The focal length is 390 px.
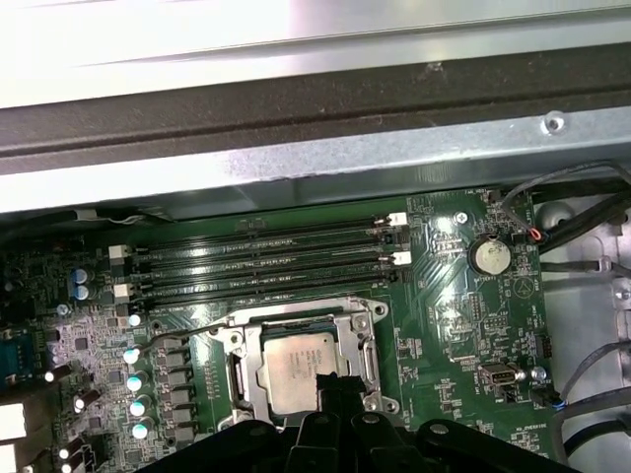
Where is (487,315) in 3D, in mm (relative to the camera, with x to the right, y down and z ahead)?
(99, 43, 223)

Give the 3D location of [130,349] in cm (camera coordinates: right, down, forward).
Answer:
(-10.0, 5.8, 21.0)

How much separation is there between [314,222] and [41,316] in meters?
0.162

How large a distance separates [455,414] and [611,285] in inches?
5.02

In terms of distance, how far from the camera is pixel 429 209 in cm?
22.2

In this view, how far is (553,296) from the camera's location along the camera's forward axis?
24.0 cm

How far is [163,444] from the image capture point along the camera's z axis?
218 millimetres

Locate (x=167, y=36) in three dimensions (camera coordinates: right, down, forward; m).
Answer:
(-0.092, -0.127, 0.239)

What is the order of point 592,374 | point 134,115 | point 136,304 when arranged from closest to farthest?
point 134,115 → point 136,304 → point 592,374

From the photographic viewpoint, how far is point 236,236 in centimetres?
21.8

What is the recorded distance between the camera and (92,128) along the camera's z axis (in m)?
0.070

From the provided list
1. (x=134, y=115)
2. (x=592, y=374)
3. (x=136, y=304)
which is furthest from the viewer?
(x=592, y=374)

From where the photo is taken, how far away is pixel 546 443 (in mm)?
224

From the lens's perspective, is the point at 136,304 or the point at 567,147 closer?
the point at 567,147

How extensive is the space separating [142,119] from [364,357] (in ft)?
0.585

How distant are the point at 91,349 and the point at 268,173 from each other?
0.659 feet

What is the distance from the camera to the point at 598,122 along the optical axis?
0.073 metres

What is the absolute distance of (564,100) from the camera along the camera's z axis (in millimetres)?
73

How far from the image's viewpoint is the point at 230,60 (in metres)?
0.241

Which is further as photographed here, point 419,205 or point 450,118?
point 419,205

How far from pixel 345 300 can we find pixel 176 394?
0.106 meters

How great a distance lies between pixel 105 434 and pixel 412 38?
29.7 cm
